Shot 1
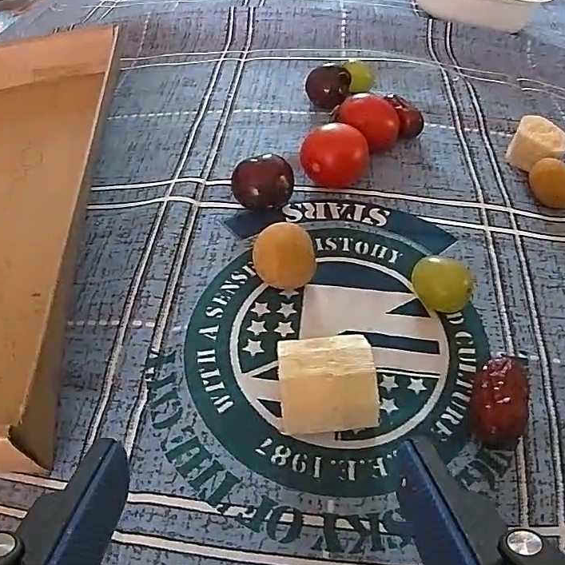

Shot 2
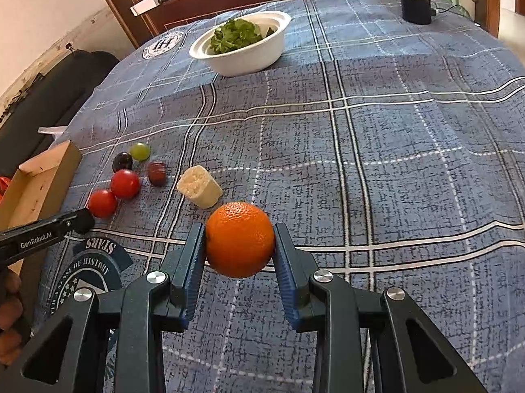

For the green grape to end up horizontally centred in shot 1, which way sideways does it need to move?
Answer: Left
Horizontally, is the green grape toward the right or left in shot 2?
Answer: Left
